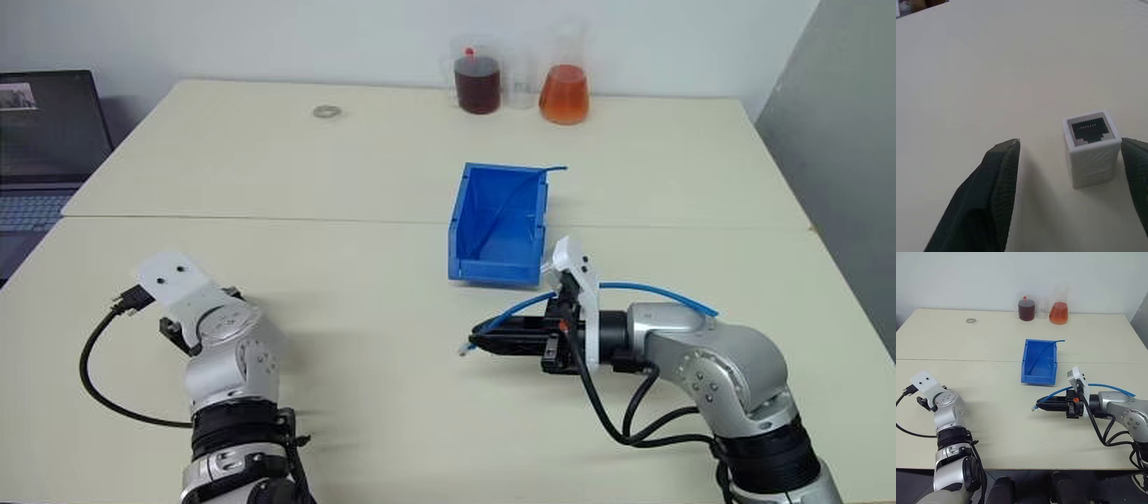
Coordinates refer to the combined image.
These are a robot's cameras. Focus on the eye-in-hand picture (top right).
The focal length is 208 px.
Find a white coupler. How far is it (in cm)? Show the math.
Pixel: (1091, 147)
Edge pixels: (1067, 153), (1120, 144)
Apparent size = sqrt((1120 - 1067)^2 + (153 - 144)^2) = 54 px
True size ≈ 2.2 cm
Distance from the camera = focal length * true size / apparent size = 208 * 2.2 / 54 = 8.5 cm
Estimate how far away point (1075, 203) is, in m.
0.099
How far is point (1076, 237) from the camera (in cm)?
9.0
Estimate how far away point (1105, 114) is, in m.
0.094
